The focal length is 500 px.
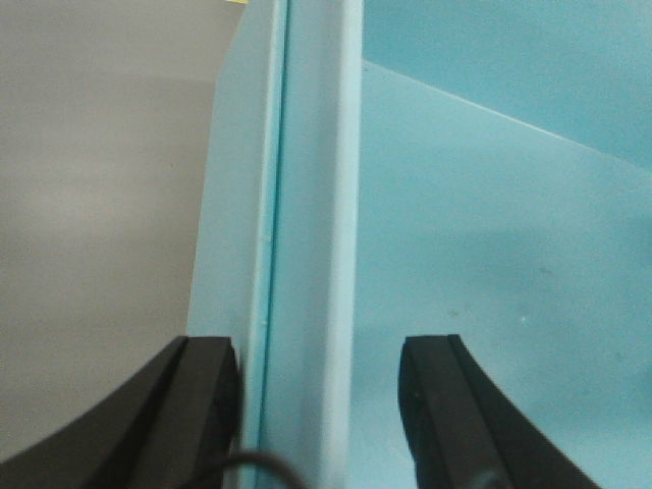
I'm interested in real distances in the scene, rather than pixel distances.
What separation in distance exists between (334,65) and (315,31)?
18mm

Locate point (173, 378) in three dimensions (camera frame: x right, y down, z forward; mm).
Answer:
(-25, 28, 90)

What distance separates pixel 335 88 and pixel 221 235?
86 millimetres

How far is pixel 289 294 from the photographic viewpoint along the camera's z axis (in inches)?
3.88

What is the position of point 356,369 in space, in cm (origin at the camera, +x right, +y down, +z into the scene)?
(1.9, 6.7, 22.7)

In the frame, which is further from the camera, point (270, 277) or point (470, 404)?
point (270, 277)

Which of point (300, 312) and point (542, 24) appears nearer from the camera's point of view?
point (300, 312)

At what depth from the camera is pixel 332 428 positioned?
7.8 centimetres

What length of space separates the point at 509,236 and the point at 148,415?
0.203m

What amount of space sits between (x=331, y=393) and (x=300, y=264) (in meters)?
0.026

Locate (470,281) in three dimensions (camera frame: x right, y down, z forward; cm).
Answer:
(7.3, 2.8, 23.4)

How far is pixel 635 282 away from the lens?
0.277 m

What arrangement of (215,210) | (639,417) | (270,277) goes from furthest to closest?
(639,417), (215,210), (270,277)

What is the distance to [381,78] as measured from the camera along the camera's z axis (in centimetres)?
23.5

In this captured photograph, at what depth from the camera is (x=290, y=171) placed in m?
0.109

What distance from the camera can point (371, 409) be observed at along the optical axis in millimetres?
226

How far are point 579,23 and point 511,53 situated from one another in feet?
0.098

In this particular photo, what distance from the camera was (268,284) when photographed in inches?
4.26

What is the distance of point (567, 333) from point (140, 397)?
22.6 cm

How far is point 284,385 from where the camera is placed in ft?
0.303

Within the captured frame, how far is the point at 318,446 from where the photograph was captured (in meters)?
0.079

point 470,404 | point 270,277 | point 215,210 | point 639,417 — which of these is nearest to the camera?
point 470,404

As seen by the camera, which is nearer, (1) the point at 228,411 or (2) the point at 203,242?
(1) the point at 228,411
